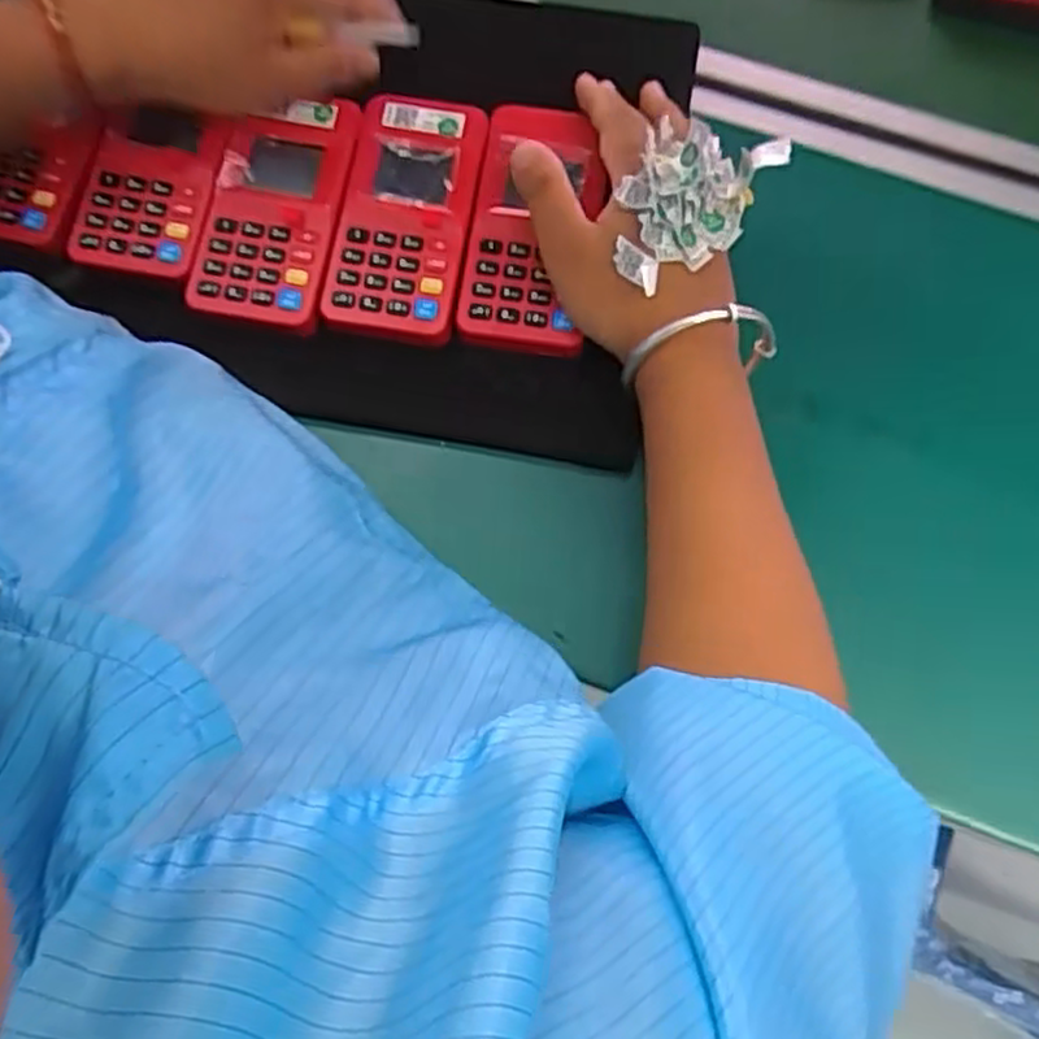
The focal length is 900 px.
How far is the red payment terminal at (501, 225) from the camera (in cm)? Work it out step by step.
Edge pixels: (551, 108), (513, 349)
Actual span: about 11.4 cm
Span in the image = sqrt((551 - 513)^2 + (349 - 108)^2) = 244 px
Depth = focal length * actual span / span in the image = 900 * 11.4 / 244 = 42.0 cm
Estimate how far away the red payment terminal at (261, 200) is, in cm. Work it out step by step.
Edge pixels: (297, 103), (247, 321)
Actual span: about 10.9 cm
Span in the image = sqrt((297 - 247)^2 + (321 - 103)^2) = 224 px
Depth = focal length * actual span / span in the image = 900 * 10.9 / 224 = 43.8 cm
